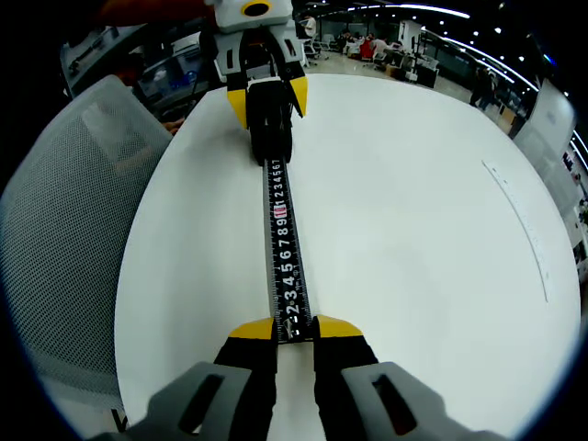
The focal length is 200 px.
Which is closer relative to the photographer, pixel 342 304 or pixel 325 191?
pixel 342 304

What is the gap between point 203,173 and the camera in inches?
8.44

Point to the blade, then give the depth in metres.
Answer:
(277, 231), 0.154 metres

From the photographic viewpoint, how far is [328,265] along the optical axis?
0.488ft

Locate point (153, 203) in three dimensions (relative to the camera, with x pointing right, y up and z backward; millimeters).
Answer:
(-179, 31, -194)

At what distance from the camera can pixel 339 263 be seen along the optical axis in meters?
0.149

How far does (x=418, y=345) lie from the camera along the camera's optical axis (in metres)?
0.108

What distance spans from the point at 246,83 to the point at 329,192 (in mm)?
156

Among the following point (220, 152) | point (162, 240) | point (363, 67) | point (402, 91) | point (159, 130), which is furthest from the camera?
point (363, 67)

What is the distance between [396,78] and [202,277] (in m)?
4.664

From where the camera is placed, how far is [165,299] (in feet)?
0.438

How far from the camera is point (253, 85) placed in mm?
161

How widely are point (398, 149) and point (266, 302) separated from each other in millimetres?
251

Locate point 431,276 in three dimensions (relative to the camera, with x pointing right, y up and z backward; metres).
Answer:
(0.117, -0.042, -0.137)

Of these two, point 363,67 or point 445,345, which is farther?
point 363,67

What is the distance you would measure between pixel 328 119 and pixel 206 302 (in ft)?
0.967

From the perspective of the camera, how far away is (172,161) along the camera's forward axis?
23.8 cm

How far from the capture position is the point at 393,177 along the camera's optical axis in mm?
199
